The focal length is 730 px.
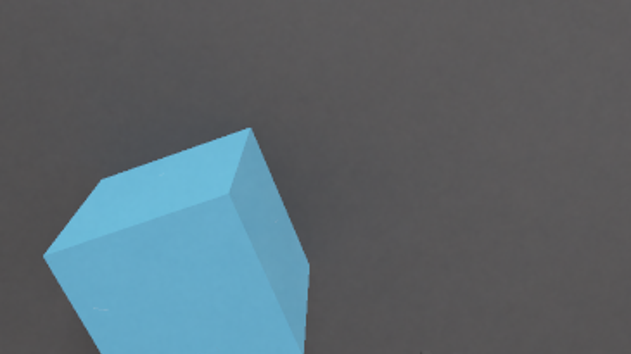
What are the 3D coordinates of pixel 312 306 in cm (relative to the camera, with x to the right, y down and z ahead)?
(-0.1, 3.5, 19.5)

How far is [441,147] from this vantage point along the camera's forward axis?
177 mm

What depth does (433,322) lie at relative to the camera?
19.5cm

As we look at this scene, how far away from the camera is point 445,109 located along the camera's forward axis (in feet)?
0.57

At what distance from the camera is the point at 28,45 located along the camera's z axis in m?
0.17

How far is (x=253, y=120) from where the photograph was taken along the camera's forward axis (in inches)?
6.91

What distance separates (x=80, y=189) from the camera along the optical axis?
0.18 metres

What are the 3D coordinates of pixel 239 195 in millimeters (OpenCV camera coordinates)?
(-15, 4, 146)

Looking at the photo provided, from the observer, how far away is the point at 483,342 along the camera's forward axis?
198mm

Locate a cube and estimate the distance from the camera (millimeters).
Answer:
[187,266], 145 millimeters

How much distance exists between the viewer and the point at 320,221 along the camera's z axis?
0.18 metres
